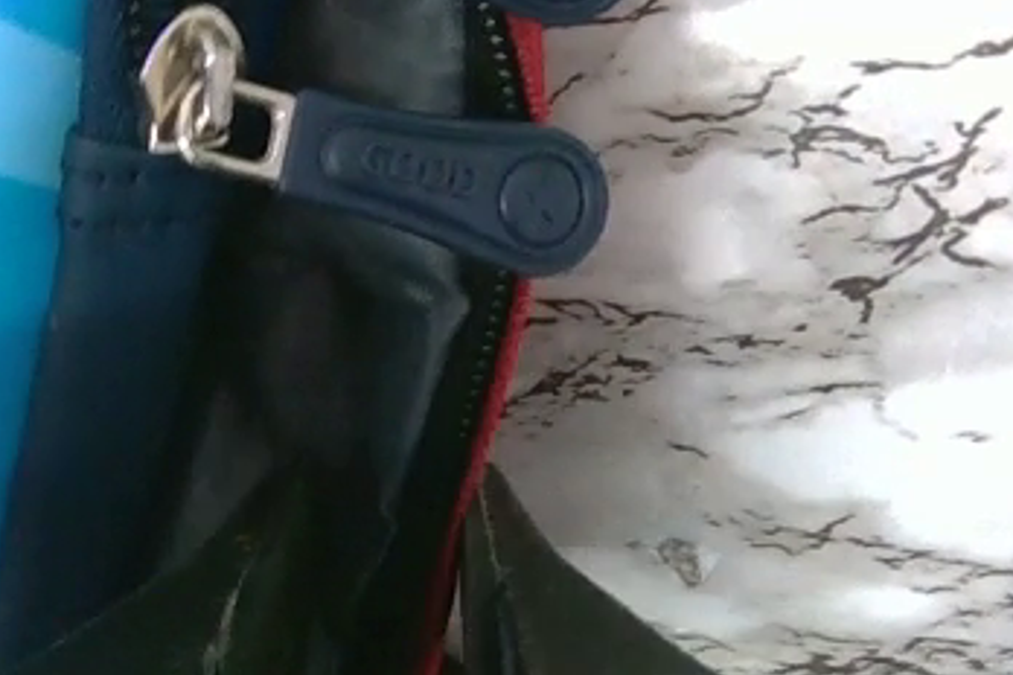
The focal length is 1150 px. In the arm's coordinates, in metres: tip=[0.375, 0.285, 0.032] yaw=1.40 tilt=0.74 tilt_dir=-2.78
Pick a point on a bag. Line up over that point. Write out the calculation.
Bag: at (27, 146)
Where the gripper would land: (386, 494)
Gap right in the image ≈ -0.008 m
Gap up in the image ≈ 0.048 m
Image right, in the arm's axes = (cos(yaw), sin(yaw)) = (cos(1.40), sin(1.40)) = (0.170, 0.985)
Image up, in the arm's axes = (-sin(yaw), cos(yaw)) = (-0.985, 0.170)
Move = gap right × image right + gap up × image up = -0.008 × (0.170, 0.985) + 0.048 × (-0.985, 0.170) = (-0.049, 0.000) m
New position = tip + move = (0.375, 0.285) + (-0.049, 0.000) = (0.326, 0.285) m
Distance to move = √((-0.049)² + 0.000²) = 0.049 m
Lined up already (within 0.02 m)? 0.049 ≥ 0.02, so no
